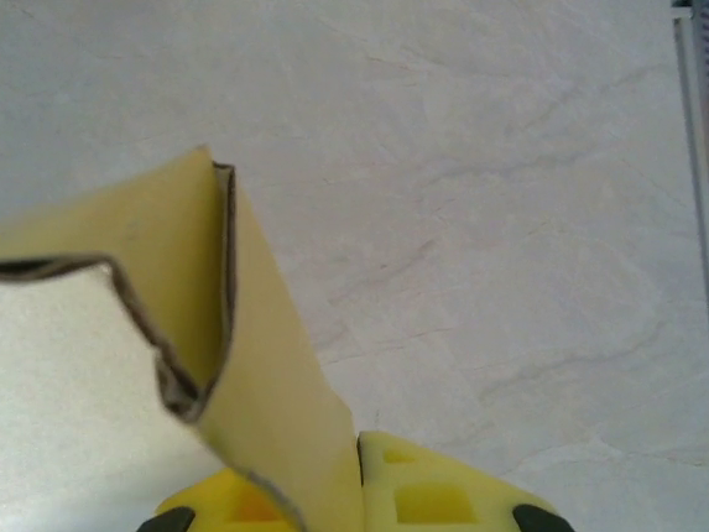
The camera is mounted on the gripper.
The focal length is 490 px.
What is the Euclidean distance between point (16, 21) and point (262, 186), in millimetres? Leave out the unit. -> 220
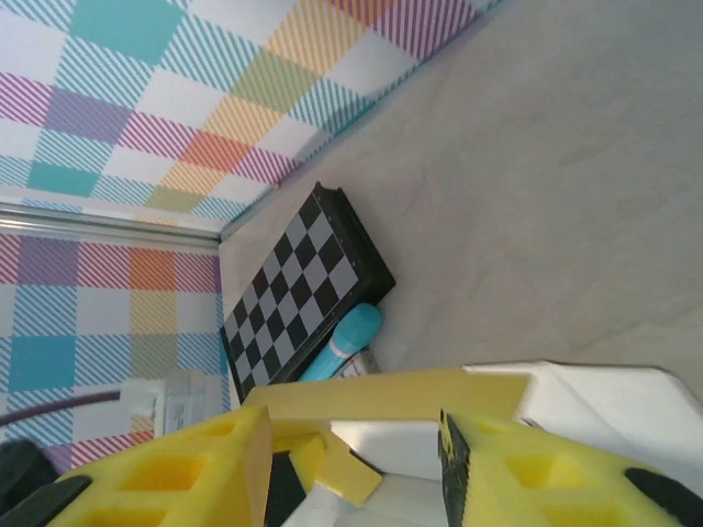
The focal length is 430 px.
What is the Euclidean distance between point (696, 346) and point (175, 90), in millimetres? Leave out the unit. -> 586
